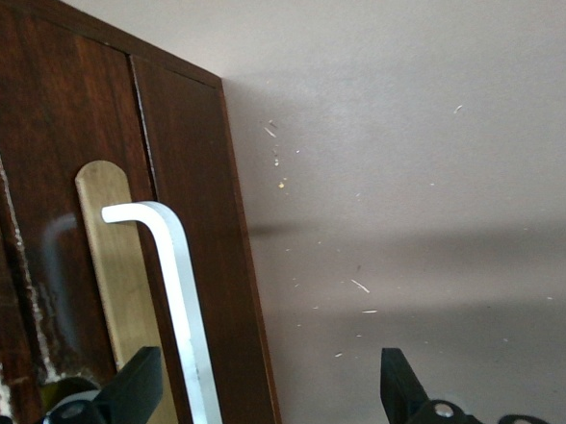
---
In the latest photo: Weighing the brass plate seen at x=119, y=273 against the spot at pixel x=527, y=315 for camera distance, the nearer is the brass plate seen at x=119, y=273.
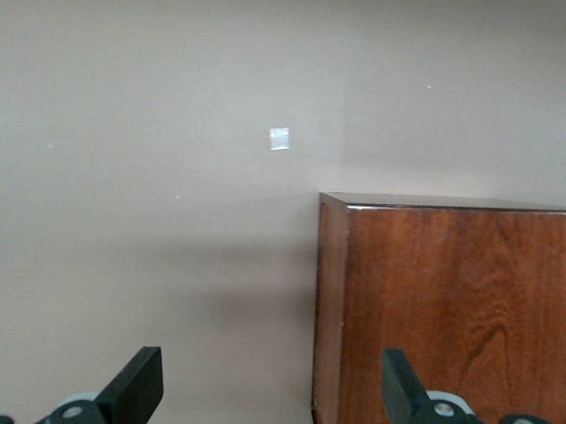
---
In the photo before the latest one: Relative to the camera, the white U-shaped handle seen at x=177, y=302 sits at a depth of 15.7 cm.
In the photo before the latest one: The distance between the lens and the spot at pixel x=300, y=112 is 29.4 cm.
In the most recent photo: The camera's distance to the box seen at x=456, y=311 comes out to 34.8 cm.
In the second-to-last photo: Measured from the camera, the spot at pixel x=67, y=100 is 15.3 cm away.
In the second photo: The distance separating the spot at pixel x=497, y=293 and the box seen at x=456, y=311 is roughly 4.3 cm.
